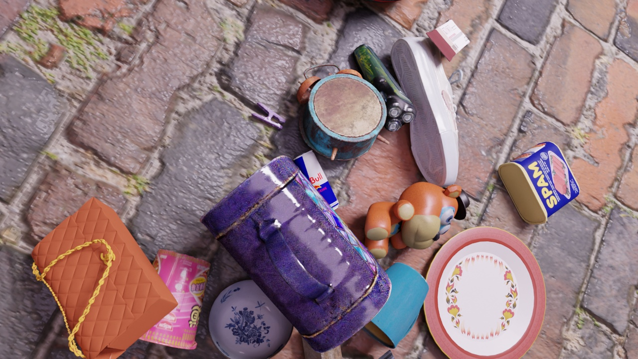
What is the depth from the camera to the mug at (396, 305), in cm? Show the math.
Edges: (412, 268), (382, 344)
Physical span across the line of sight ≈ 12.2 cm
Apparent span = √((412 − 382)² + (344 − 268)²) = 82 px
Focal length ≈ 460 px
Distance from the camera = focal length × physical span / apparent span = 460 × 12.2 / 82 = 68.4 cm
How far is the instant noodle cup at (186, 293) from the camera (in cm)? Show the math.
Edges: (183, 254), (167, 346)
Physical span across the line of sight ≈ 12.0 cm
Apparent span = √((183 − 167)² + (346 − 254)²) = 93 px
Distance from the camera = focal length × physical span / apparent span = 460 × 12.0 / 93 = 59.4 cm
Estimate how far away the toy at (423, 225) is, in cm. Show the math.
Edges: (364, 244), (466, 195)
Physical span across the line of sight ≈ 17.0 cm
Apparent span = √((466 − 364)² + (244 − 195)²) = 113 px
Distance from the camera = focal length × physical span / apparent span = 460 × 17.0 / 113 = 69.2 cm
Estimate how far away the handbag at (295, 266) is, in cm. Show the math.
Edges: (240, 184), (362, 327)
Physical span across the line of sight ≈ 23.0 cm
Apparent span = √((362 − 240)² + (327 − 184)²) = 188 px
Distance from the camera = focal length × physical span / apparent span = 460 × 23.0 / 188 = 56.3 cm
